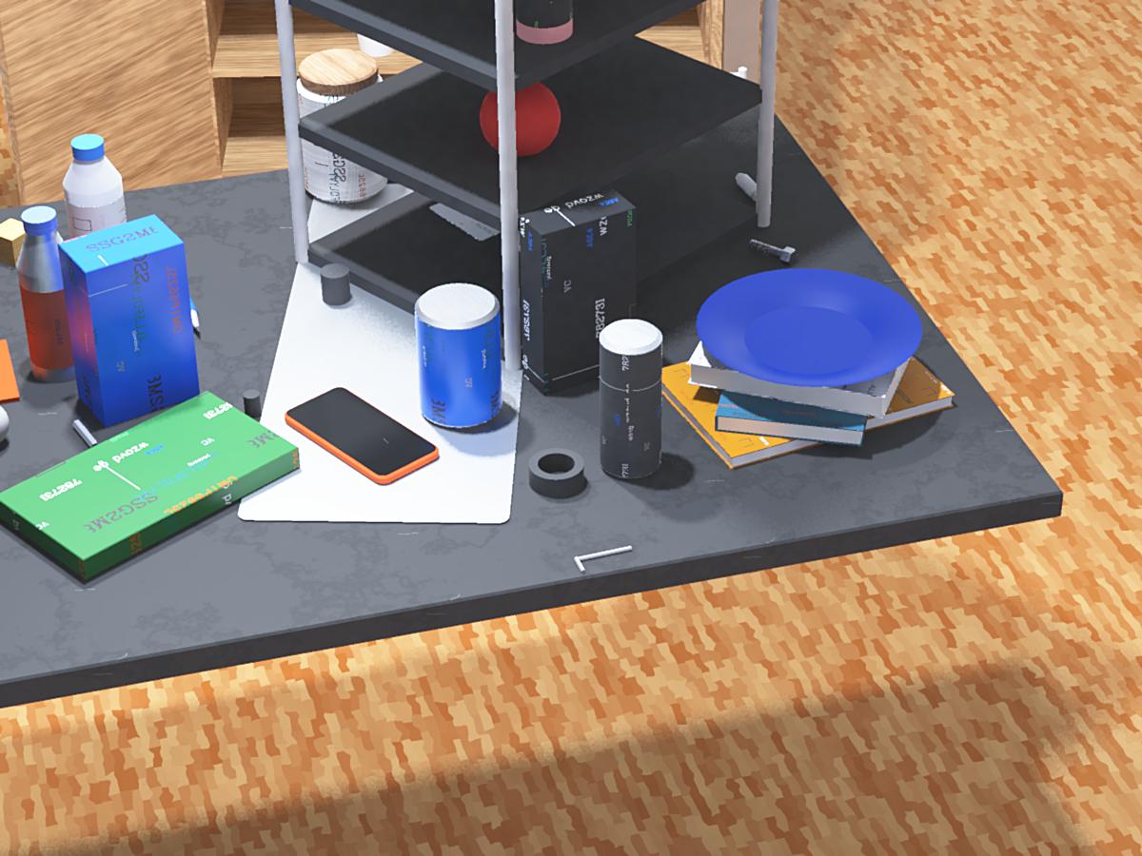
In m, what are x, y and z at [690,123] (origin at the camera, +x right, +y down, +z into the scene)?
(0.113, -0.288, 2.476)

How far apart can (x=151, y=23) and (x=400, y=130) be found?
1491mm

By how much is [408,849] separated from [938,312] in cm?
141.8

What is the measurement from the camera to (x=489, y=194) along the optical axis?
2364 mm

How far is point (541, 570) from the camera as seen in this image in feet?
7.06

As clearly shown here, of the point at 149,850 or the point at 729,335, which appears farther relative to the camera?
the point at 149,850

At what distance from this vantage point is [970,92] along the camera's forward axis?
4691mm

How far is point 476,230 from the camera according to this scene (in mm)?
2584

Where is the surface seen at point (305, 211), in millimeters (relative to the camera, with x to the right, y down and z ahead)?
(-257, -209, 2536)

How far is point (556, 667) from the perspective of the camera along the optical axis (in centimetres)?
336.1

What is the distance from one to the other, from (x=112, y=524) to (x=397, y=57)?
1965 millimetres

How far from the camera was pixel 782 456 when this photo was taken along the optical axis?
2.29 metres

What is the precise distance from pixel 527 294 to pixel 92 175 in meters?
0.46

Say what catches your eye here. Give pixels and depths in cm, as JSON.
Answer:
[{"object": "box", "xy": [129, 320], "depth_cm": 229.1}, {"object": "can", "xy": [630, 398], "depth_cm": 220.7}]

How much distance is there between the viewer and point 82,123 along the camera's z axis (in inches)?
149.94

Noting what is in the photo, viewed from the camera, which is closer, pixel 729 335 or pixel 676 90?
pixel 729 335

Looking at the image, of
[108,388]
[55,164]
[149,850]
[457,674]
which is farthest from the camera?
[55,164]

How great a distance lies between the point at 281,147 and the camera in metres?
4.15
